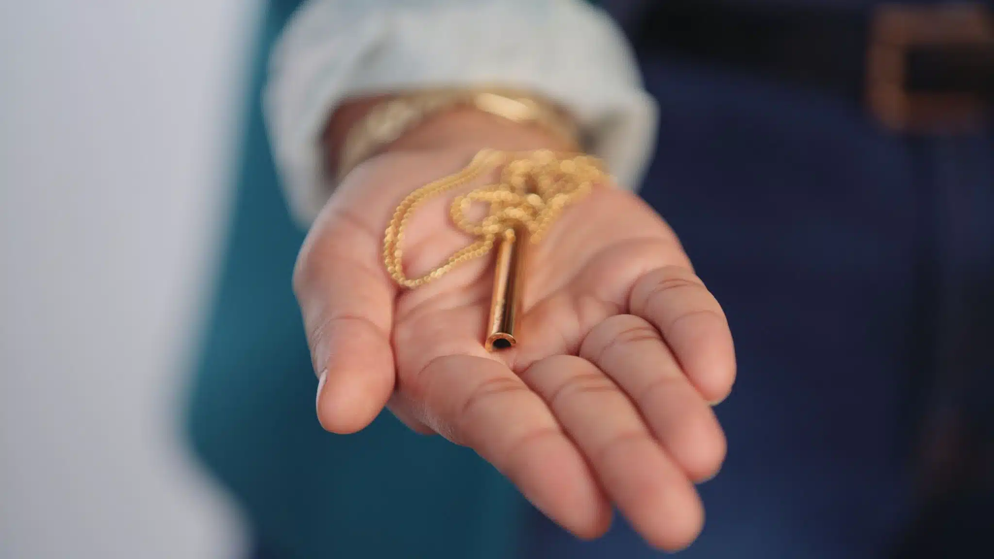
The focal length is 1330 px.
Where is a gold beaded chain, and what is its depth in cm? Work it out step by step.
Location: (504, 197)
Opposite edges: (383, 251), (597, 159)
Size in pixels = √((597 - 383)² + (251 - 159)²) = 233 px
Real size ≈ 5.2 cm
Distance = focal length × real size / size in pixels = 1330 × 5.2 / 233 = 29.7 cm
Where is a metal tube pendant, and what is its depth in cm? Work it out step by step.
Location: (506, 288)
Opposite edges: (498, 349), (515, 227)
Size in pixels = √((515 - 498)² + (349 - 227)²) = 123 px
Real size ≈ 2.5 cm
Distance = focal length × real size / size in pixels = 1330 × 2.5 / 123 = 27.0 cm
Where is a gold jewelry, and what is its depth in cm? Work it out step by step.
Location: (437, 103)
Opposite edges: (349, 130), (560, 108)
Size in pixels = √((560 - 349)² + (130 - 108)²) = 212 px
Real size ≈ 5.5 cm
Distance = focal length × real size / size in pixels = 1330 × 5.5 / 212 = 34.5 cm
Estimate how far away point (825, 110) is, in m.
0.389
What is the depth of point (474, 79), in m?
0.343
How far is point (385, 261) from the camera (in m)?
0.274
